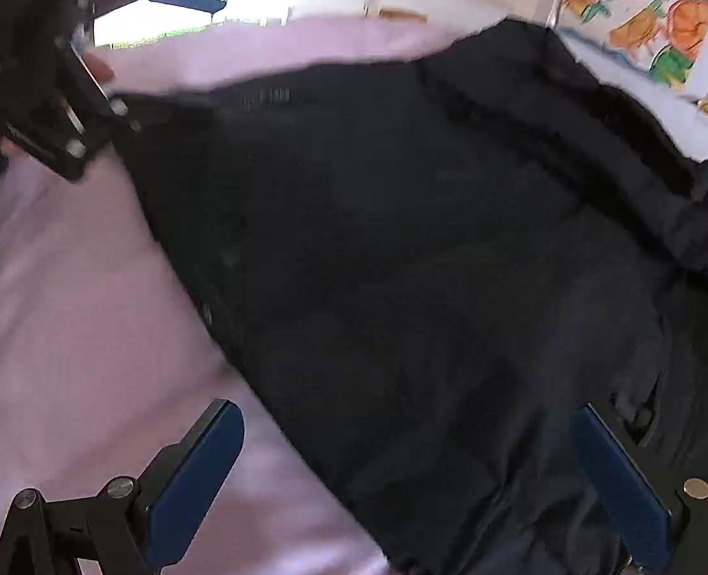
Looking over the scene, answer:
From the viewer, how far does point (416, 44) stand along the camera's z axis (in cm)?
49.2

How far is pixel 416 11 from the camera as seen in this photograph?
2.547 feet

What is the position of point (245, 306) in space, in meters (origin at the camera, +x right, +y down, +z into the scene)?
(-0.046, 0.008, 0.162)

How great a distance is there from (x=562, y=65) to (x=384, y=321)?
1.510 feet

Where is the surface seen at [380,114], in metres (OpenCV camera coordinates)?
(0.020, -0.154, 0.330)

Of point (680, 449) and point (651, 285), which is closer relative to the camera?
point (680, 449)

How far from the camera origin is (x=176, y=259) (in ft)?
0.573

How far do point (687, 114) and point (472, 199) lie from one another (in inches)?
20.73

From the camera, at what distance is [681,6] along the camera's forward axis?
1.105 feet

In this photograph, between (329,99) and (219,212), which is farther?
(329,99)

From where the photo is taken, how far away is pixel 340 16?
1.634 ft

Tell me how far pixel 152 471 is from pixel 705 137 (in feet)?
2.435

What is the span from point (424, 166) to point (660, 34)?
0.551 metres

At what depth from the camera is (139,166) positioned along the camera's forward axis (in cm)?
21.4

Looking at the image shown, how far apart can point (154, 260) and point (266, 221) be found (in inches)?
2.44

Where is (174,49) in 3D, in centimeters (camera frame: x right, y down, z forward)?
(-21.4, -26.5, 35.6)

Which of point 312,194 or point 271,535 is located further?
point 312,194

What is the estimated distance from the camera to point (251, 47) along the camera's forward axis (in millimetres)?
401

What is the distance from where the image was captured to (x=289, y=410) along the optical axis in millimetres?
132

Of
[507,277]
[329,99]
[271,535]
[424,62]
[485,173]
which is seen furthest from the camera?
[424,62]

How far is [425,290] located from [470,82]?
32.9 centimetres

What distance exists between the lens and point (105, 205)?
0.186 meters

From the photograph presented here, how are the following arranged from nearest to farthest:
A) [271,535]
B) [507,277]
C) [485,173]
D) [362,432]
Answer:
[271,535] → [362,432] → [507,277] → [485,173]
